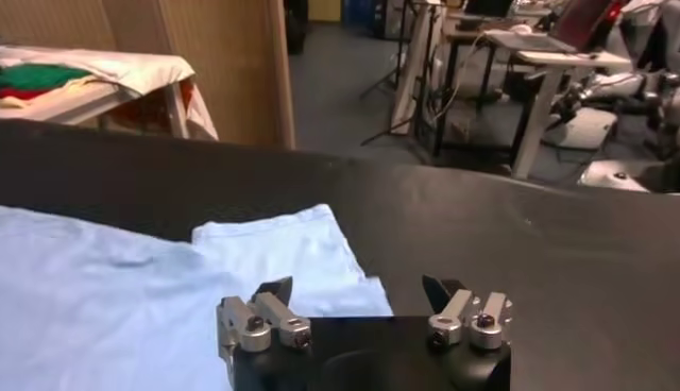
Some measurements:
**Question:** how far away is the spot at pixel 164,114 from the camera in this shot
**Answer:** Approx. 1223 mm

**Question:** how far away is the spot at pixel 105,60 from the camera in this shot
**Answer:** Approx. 993 mm

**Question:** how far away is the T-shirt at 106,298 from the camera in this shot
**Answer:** Approx. 325 mm

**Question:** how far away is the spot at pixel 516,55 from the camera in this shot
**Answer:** Approx. 1335 mm

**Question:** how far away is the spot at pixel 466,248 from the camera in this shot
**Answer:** Approx. 393 mm

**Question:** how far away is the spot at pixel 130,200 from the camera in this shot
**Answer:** Approx. 462 mm

